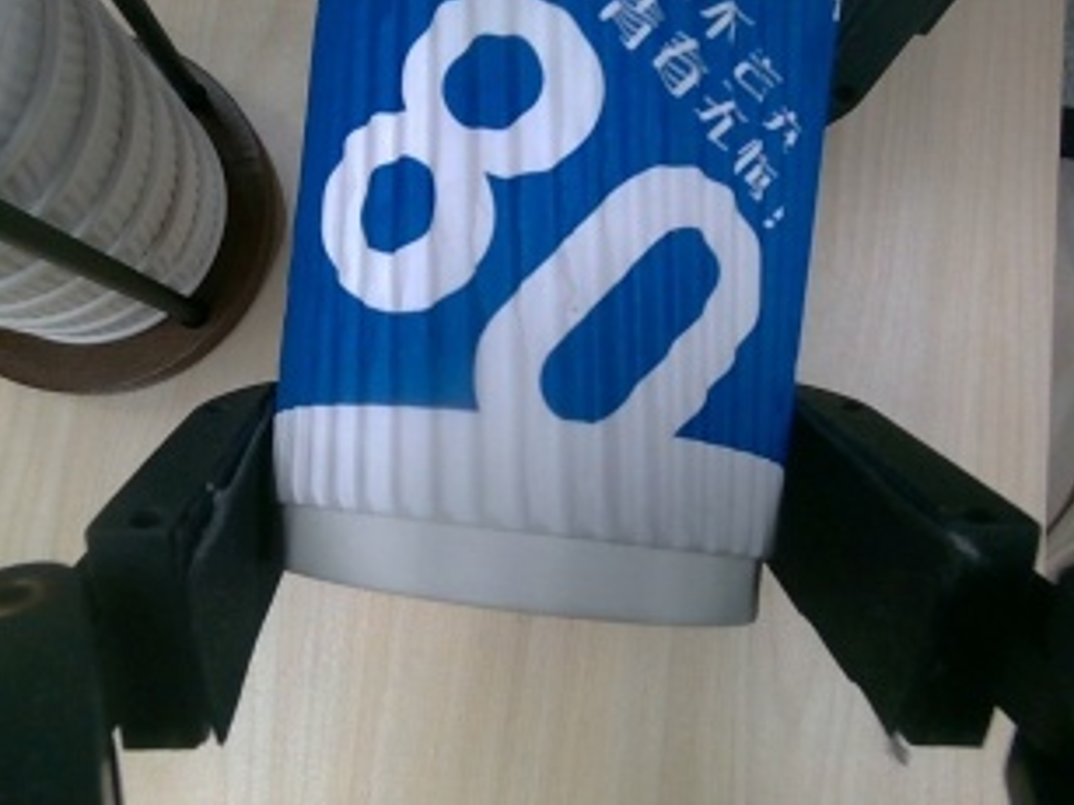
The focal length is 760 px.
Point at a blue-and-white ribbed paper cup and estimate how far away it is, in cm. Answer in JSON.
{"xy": [568, 113], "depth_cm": 6.6}
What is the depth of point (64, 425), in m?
0.224
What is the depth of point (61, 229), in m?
0.147
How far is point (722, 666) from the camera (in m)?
0.218
